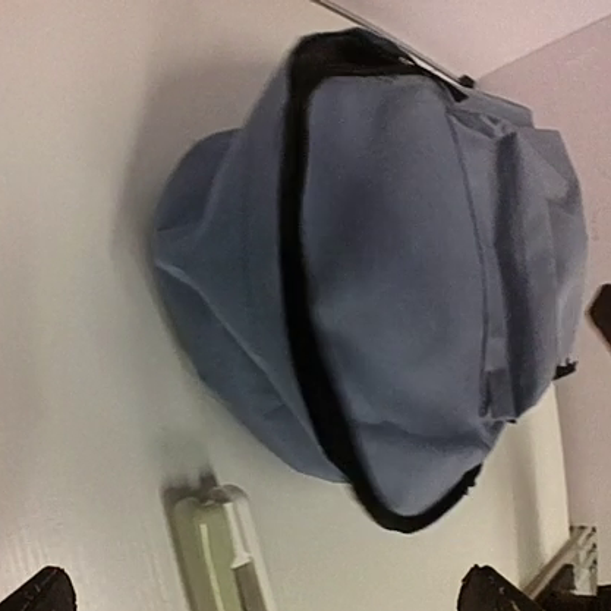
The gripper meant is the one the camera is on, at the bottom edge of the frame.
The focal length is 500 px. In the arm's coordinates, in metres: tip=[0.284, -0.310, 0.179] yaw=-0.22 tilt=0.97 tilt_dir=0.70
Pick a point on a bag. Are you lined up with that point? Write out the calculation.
Bag: at (368, 249)
Where the gripper would land if lowered vertically: (43, 517)
Gap right in the picture ≈ 0.120 m
Gap up in the picture ≈ 0.140 m
Picture right, in the arm's axes = (cos(yaw), sin(yaw)) = (cos(-0.22), sin(-0.22)) = (0.976, -0.218)
Picture up, in the arm's axes = (-sin(yaw), cos(yaw)) = (0.218, 0.976)
Move = gap right × picture right + gap up × picture up = 0.120 × (0.976, -0.218) + 0.140 × (0.218, 0.976) = (0.148, 0.110) m
Target = tip + move = (0.284, -0.310) + (0.148, 0.110) = (0.432, -0.200) m
Length of the move = √(0.148² + 0.110²) = 0.184 m
Lined up (within 0.02 m)? 0.184 ≥ 0.02, so no
